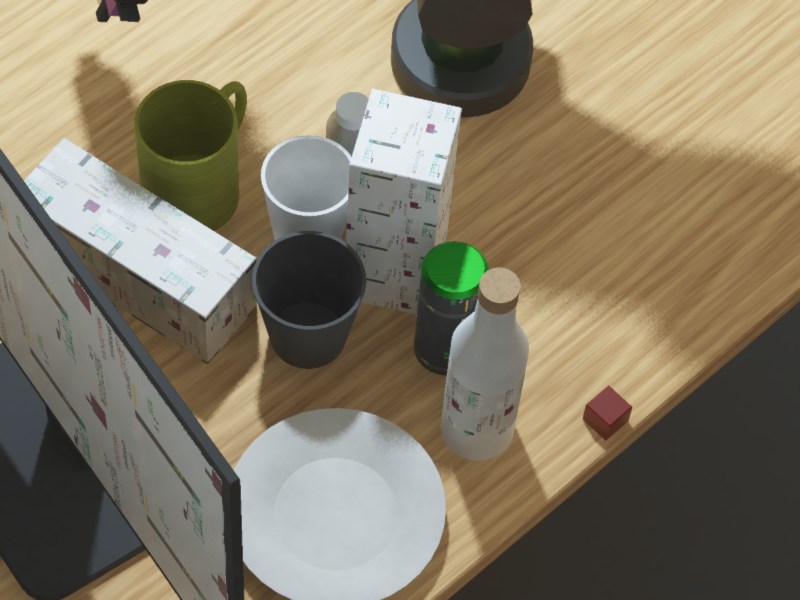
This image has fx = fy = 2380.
Wider than 0.2 m? I mean the mug at x=187, y=136.
(A) No (B) Yes
=> A
What's the camera's distance to the cup at x=308, y=296?
(A) 2.0 m (B) 5.6 m (C) 3.3 m
=> A
How wide must the gripper open to fit around the cup at x=308, y=296? A rough figure will do.
=> 0.1 m.
Depth of the plate at x=338, y=506 from the viewer?
(A) 0.4 m (B) 0.9 m (C) 1.9 m
=> C
I'm wondering how far the plate at x=338, y=506 is from the cup at x=308, y=296.
(A) 0.1 m (B) 0.3 m (C) 0.2 m
=> C
